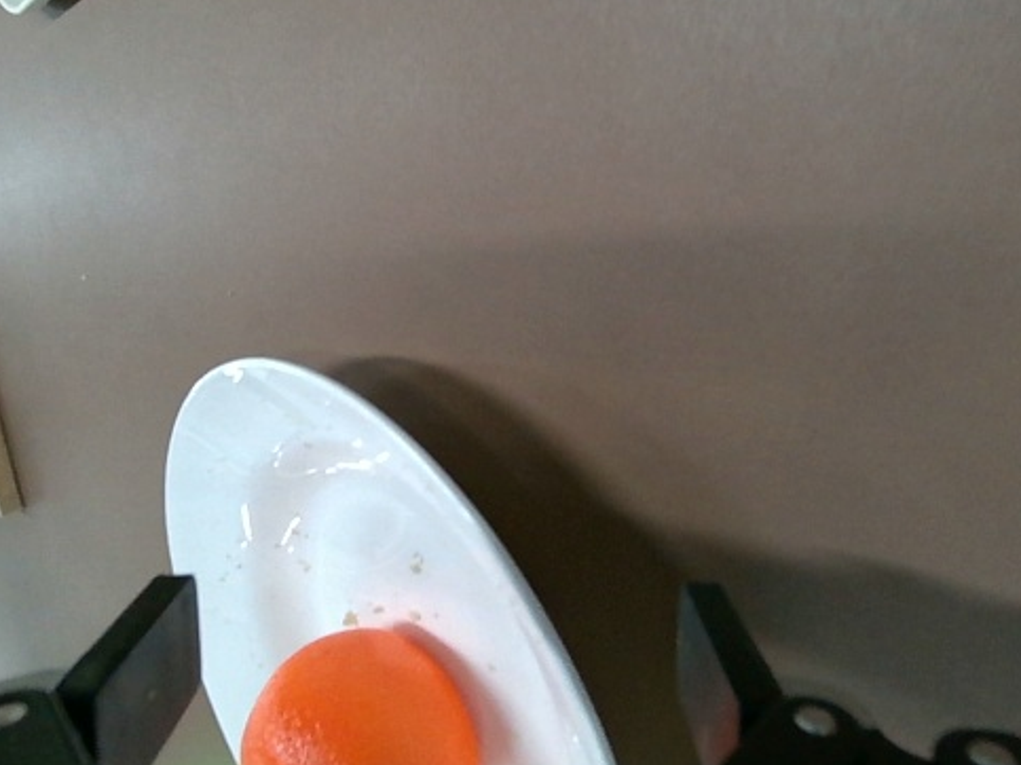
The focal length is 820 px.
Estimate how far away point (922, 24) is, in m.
0.133
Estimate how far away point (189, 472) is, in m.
0.297
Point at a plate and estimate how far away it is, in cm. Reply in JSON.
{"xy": [294, 499], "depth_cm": 28.9}
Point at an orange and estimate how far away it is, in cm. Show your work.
Position in the image: (360, 734)
Edges: (250, 717), (474, 717)
Apparent span = 474 − 250 = 224 px
True span ≈ 6.7 cm
Distance from the camera = focal length × true span ÷ apparent span = 820 × 6.7 ÷ 224 = 24.5 cm
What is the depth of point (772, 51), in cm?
15.1
